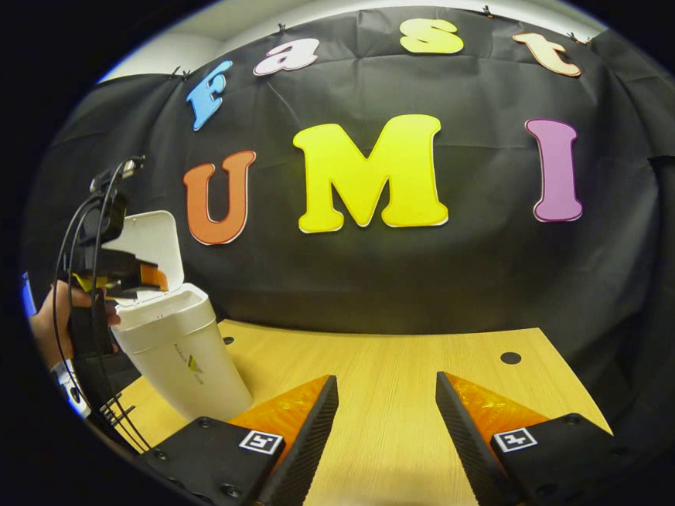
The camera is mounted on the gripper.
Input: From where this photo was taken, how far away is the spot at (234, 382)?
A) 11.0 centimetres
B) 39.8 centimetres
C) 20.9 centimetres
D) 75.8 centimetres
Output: B
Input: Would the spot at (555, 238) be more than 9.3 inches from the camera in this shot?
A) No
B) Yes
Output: B
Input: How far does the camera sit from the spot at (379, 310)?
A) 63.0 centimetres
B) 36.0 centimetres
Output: A
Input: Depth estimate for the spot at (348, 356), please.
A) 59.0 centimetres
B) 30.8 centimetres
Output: A
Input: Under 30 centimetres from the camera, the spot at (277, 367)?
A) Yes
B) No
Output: B
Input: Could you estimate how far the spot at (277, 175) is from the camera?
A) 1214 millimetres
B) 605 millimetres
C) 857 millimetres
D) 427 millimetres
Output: B
